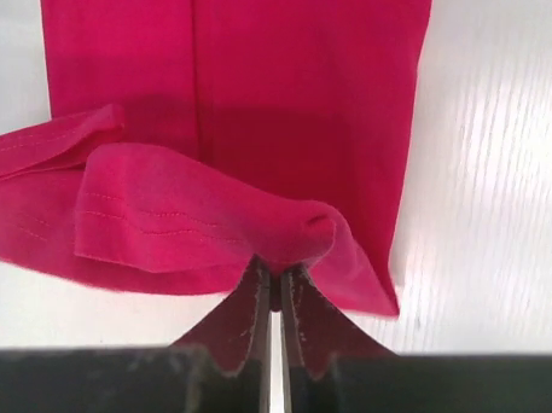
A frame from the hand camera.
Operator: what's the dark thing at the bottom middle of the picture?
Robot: it's the gripper, with its two jaws pinched together.
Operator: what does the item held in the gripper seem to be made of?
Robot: soft fabric
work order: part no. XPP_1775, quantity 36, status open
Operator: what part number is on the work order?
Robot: XPP_1775
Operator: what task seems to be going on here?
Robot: the gripper seems to be folding or moving a piece of cloth.
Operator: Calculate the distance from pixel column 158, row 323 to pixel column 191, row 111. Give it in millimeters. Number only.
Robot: 150
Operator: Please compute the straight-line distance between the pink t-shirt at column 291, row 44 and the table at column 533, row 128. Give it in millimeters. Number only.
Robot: 131
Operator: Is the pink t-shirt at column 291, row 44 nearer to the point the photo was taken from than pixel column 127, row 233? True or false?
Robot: False
